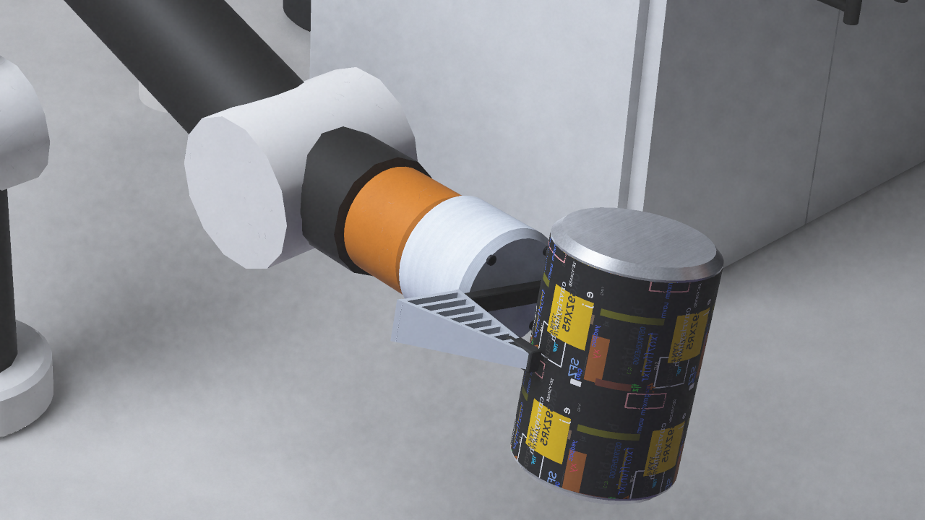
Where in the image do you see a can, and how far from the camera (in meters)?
[616, 354], 0.893 meters

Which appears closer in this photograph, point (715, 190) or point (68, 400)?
point (68, 400)

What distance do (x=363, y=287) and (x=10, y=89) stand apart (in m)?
0.347

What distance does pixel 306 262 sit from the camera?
158.2 cm

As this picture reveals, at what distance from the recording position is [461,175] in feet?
5.258

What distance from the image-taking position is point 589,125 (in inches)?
58.51

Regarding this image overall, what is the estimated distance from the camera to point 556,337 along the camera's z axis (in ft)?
2.970

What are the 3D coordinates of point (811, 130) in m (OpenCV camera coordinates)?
(0.259, -0.096, 1.610)

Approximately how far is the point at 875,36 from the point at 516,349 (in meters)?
0.791

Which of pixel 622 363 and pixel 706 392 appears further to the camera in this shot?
pixel 706 392

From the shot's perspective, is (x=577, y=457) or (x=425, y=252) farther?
(x=425, y=252)

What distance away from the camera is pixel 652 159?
4.833 feet

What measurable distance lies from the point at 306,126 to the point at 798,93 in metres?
0.614

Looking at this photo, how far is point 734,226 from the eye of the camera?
1.588 meters

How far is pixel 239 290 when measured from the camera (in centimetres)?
154.5

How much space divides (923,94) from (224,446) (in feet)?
2.164

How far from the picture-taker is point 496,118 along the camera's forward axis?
155.3 cm

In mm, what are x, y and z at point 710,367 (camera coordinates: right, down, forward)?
(171, 74, 1494)
